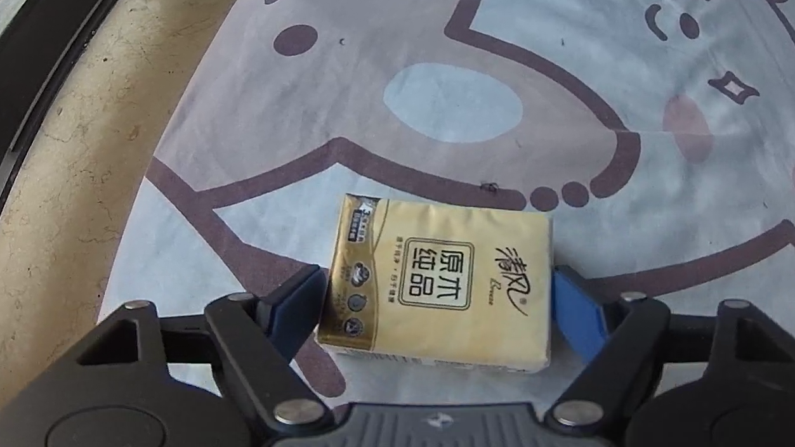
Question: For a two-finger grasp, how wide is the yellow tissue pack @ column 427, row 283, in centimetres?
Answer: 6.7 centimeters.

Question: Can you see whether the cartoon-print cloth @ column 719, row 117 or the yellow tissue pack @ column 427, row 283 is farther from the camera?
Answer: The cartoon-print cloth.

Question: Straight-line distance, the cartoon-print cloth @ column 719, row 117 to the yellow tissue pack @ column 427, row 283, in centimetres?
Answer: 19.0 centimeters.

